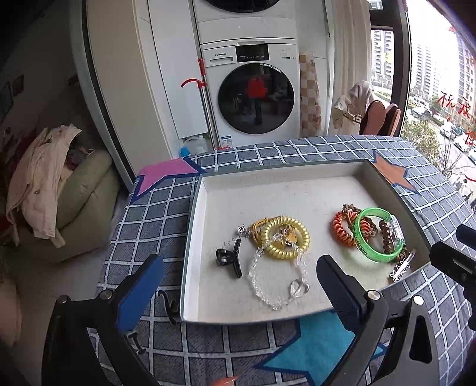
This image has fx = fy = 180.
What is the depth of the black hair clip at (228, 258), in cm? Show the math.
Real span ~ 2.3 cm
Edge pixels: (216, 258), (238, 258)
Apparent span = 238 - 216 = 22 px
Depth = focal length * real span / apparent span = 180 * 2.3 / 22 = 18.8 cm
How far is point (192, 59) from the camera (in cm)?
80.9
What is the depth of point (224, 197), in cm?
28.2
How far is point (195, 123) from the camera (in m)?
1.107
